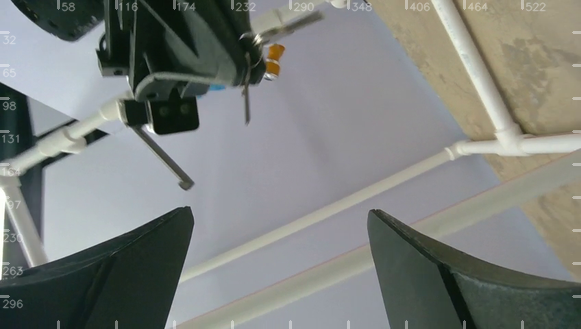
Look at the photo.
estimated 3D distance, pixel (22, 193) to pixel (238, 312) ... 596 mm
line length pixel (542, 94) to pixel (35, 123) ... 1432 mm
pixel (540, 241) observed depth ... 579 mm
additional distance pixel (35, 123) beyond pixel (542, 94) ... 656 mm
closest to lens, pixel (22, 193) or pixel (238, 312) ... pixel (238, 312)
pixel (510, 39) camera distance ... 397 mm
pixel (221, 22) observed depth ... 131 mm
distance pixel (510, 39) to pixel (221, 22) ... 436 mm
